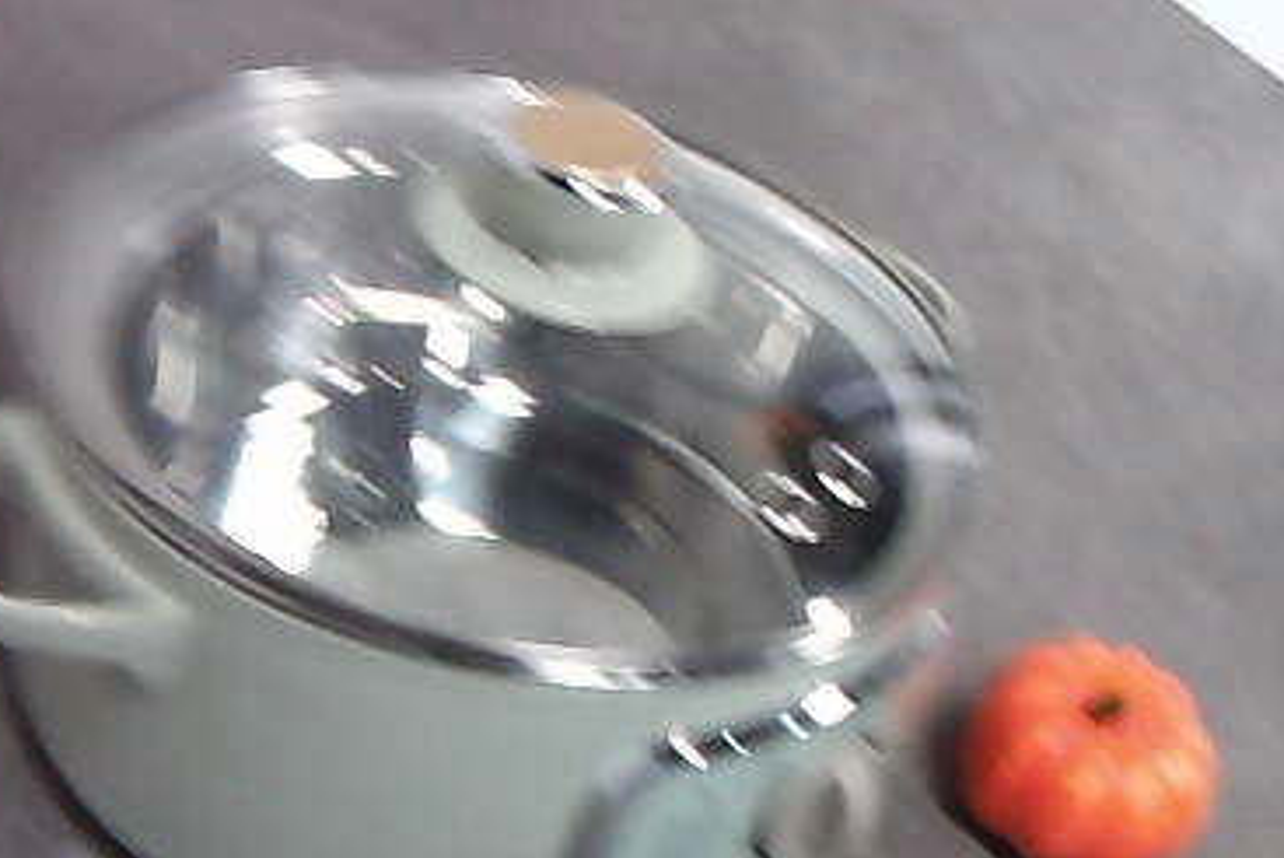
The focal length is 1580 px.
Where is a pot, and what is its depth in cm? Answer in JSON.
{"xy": [481, 474], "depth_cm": 50.3}
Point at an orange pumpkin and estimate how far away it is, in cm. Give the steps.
Pixel: (1089, 754)
Edges: (992, 687), (1195, 835)
Span in the image = sqrt((1195 - 992)^2 + (835 - 687)^2) = 251 px
True span: about 8.0 cm
Distance from the camera = focal length * true span / span in the image = 1580 * 8.0 / 251 = 50.4 cm
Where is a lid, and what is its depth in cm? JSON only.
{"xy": [460, 358], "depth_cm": 46.5}
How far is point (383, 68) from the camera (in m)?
0.755
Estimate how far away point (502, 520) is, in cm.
51.8
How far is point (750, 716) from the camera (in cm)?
36.0
